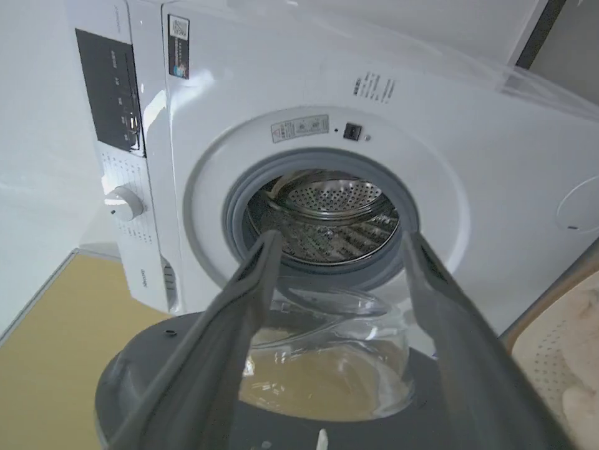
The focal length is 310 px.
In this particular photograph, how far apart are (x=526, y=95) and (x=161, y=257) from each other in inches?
27.57

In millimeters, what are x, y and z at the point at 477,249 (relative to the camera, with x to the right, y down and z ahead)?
(306, 43, 499)

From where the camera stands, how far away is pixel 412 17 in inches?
27.44

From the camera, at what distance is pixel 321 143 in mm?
432

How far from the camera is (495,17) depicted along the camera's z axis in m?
0.67

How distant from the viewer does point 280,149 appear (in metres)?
0.45

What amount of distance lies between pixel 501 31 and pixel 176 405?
95.3cm

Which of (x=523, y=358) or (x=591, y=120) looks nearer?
(x=591, y=120)

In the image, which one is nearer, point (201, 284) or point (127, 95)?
point (127, 95)

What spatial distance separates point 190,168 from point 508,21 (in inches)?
31.44

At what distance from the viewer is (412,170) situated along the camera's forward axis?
0.44 meters

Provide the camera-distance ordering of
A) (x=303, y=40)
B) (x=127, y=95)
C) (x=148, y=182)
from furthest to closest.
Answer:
1. (x=148, y=182)
2. (x=127, y=95)
3. (x=303, y=40)

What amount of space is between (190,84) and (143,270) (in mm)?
459

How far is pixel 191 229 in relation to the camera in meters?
0.59

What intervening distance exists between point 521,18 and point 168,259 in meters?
0.98

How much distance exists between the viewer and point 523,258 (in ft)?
1.64

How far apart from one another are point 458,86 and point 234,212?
1.253 ft

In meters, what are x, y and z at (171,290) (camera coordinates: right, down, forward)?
(-0.295, 0.152, 0.749)

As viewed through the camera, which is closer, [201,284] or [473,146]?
[473,146]

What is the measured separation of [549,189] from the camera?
1.333 feet

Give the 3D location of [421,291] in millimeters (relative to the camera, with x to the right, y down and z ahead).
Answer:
(36, 20, 87)

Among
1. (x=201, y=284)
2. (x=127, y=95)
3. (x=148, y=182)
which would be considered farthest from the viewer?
(x=201, y=284)

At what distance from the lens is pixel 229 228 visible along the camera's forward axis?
1.838ft
